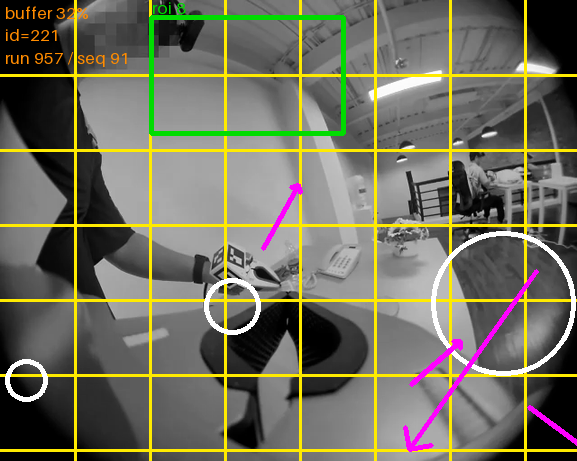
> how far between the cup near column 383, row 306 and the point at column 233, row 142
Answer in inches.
46.6 inches
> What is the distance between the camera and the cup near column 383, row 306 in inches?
10.3 inches
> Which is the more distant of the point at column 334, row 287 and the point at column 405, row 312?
the point at column 334, row 287
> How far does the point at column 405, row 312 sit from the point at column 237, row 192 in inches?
39.8 inches
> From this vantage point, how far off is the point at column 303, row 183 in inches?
53.8 inches
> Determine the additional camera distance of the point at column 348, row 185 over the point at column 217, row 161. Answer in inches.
40.8 inches
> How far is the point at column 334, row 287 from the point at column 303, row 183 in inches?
43.2 inches
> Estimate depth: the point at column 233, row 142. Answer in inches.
33.6 inches
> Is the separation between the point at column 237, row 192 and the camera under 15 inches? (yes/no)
no
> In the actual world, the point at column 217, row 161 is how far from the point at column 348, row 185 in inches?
65.8 inches
